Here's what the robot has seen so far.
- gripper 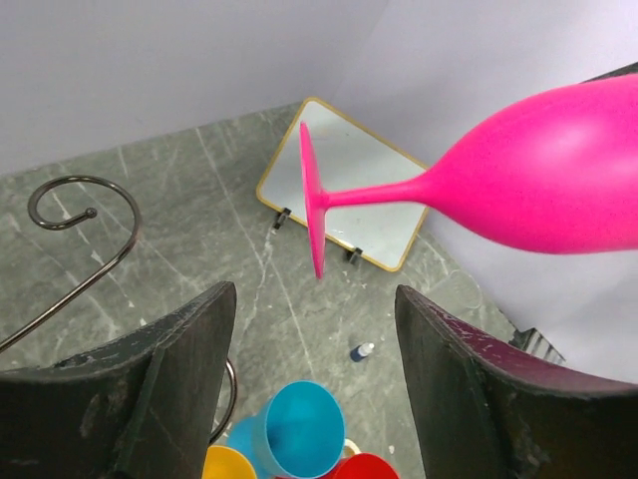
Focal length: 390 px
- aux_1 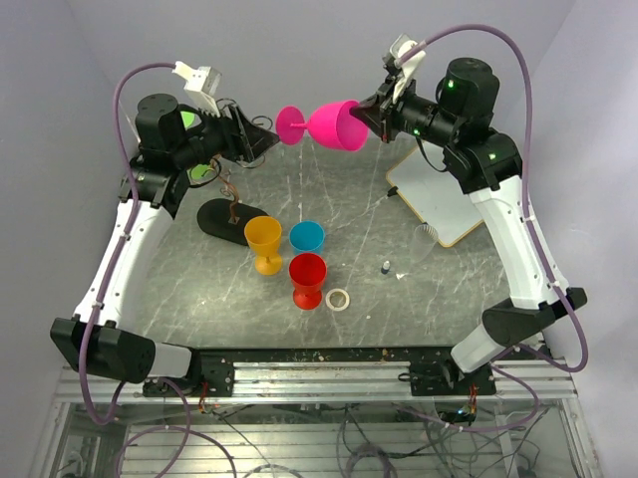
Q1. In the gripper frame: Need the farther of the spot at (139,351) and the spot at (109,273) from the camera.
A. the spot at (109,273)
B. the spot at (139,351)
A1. A. the spot at (109,273)

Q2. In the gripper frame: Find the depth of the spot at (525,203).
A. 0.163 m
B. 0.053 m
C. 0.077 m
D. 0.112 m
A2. A. 0.163 m

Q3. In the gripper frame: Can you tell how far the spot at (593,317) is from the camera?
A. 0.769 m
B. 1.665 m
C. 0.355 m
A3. A. 0.769 m

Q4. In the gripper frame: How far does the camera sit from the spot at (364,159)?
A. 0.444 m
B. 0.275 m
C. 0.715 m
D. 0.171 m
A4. C. 0.715 m

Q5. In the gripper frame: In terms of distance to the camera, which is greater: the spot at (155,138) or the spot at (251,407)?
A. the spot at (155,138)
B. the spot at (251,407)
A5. A. the spot at (155,138)

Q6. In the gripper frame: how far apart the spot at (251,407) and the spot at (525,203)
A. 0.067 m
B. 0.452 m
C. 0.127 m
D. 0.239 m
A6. B. 0.452 m

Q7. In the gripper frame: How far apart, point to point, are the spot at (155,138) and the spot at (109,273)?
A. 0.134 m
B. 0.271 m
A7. B. 0.271 m

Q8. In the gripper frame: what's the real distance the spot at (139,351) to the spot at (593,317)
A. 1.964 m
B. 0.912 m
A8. B. 0.912 m

